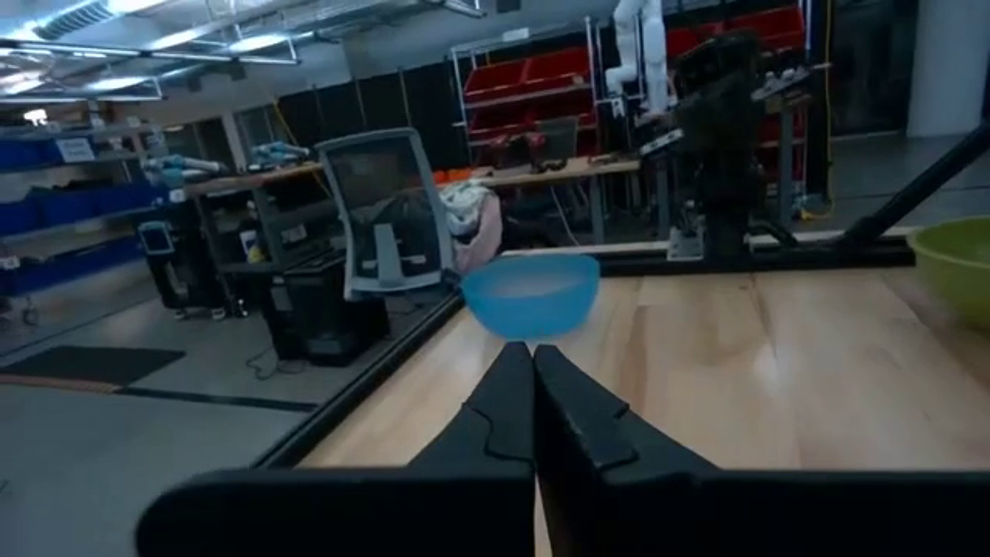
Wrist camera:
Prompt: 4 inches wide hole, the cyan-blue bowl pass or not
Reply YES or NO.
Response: NO.

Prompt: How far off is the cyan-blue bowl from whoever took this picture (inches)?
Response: 21.9

